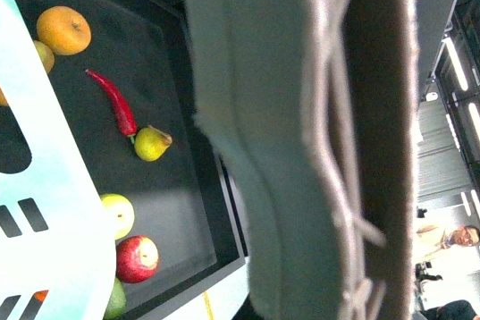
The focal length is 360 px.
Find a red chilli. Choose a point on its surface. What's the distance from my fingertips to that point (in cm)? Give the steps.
Where the fingertips would meet: pixel (309, 227), depth ~ 10.2 cm
Red chilli: pixel (127, 122), depth ~ 70.8 cm
Forward = object depth - fingertip depth = 70.8 - 10.2 = 60.6 cm
Right of the fingertips ~ -30.9 cm
Down from the fingertips ~ -8.1 cm
Distance = sqrt(forward**2 + right**2 + down**2) = sqrt(60.6**2 + (-30.9)**2 + (-8.1)**2) = 68.5 cm
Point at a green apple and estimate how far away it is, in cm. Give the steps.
Pixel: (119, 207)
Edge pixels: (113, 194), (127, 233)
Size in pixels = sqrt((127 - 113)**2 + (233 - 194)**2) = 41 px
Actual size ~ 6.9 cm
Depth = focal length * actual size / size in pixels = 360 * 6.9 / 41 = 60.6 cm
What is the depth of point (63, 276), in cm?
20.6
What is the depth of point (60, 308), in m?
0.19
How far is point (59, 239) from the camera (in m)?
0.21
